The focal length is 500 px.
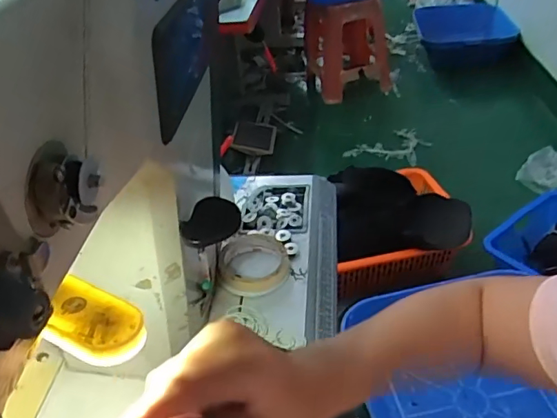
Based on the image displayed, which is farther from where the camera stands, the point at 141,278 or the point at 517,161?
the point at 517,161

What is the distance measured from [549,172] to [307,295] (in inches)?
63.36

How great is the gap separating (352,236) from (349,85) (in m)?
1.369

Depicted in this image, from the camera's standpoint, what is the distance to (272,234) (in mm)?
706

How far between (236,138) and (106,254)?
6.660ft

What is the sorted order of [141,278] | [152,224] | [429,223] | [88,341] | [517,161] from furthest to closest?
[517,161], [429,223], [141,278], [152,224], [88,341]

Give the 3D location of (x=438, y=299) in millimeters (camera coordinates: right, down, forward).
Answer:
(138, 78, 430)

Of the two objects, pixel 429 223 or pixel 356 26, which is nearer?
pixel 429 223

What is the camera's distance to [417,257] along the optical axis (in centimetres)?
147.3

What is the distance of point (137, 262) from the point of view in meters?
0.420

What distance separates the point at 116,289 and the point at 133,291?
0.050ft

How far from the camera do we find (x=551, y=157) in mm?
1945

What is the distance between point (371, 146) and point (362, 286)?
2.909ft

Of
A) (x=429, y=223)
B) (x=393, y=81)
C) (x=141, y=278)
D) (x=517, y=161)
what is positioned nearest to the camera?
(x=141, y=278)

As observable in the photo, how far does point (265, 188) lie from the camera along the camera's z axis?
0.798 meters

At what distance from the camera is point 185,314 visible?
480 mm

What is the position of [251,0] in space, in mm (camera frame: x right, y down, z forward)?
(-92, -724, 1731)

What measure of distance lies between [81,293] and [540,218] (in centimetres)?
156.5

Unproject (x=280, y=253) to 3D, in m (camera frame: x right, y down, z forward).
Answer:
(0.002, 0.059, 0.662)

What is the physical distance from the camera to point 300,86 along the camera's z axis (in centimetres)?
290.8

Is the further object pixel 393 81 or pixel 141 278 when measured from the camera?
pixel 393 81

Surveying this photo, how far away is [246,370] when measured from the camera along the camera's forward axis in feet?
0.818

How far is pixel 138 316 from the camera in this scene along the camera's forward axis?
0.822 feet
